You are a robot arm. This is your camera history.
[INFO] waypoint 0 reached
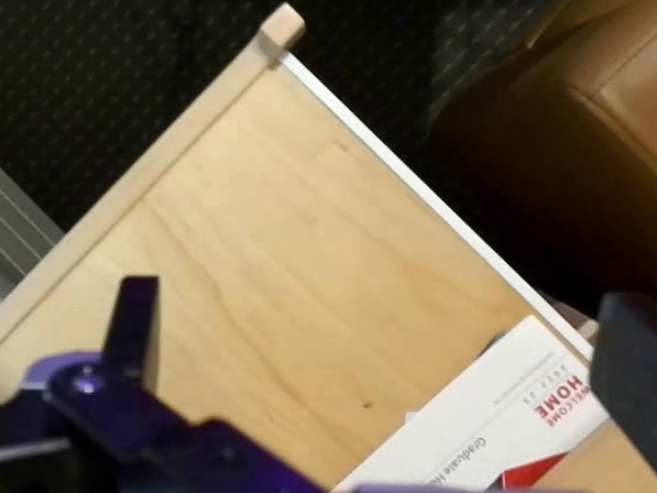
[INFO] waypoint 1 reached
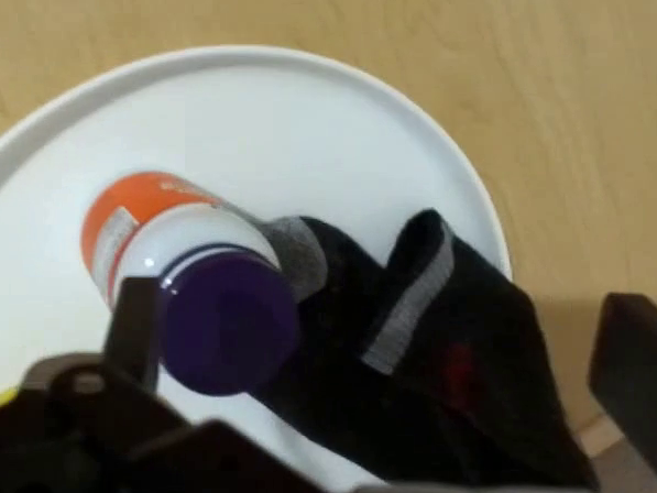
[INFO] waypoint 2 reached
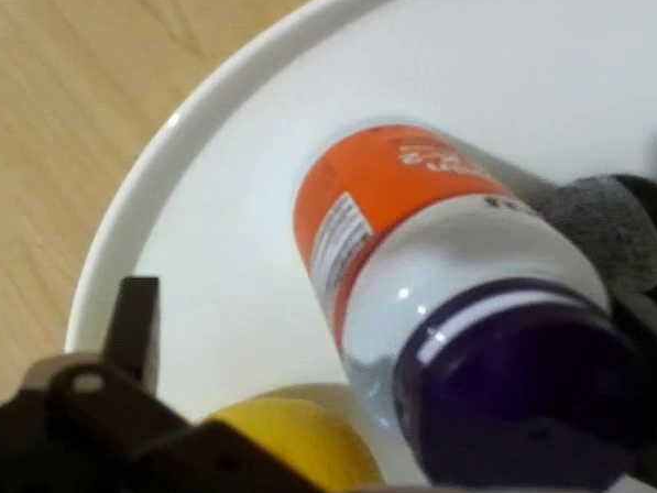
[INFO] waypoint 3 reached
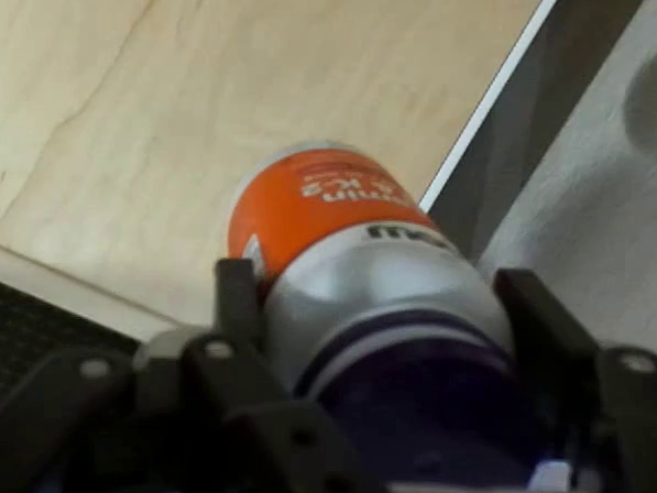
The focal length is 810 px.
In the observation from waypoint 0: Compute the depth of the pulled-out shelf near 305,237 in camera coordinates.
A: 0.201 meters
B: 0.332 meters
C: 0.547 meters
C: 0.547 meters
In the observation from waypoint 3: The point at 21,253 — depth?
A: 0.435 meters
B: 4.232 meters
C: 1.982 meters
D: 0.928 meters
A: 0.435 meters
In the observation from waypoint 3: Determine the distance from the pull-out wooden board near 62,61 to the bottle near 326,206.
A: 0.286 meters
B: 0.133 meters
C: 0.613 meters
A: 0.286 meters
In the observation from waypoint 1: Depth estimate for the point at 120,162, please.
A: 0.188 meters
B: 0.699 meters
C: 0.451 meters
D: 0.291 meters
D: 0.291 meters
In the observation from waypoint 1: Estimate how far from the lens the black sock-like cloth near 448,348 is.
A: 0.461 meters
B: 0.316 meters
B: 0.316 meters
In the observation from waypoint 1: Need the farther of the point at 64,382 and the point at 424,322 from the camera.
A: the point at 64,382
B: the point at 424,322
B: the point at 424,322
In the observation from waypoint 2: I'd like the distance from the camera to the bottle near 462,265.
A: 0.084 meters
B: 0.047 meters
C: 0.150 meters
C: 0.150 meters
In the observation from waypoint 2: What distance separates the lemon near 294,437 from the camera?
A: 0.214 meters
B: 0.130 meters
A: 0.214 meters
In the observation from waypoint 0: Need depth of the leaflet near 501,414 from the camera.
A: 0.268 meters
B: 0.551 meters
B: 0.551 meters
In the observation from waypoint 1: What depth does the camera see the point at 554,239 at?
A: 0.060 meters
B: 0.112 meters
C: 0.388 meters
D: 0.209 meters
C: 0.388 meters
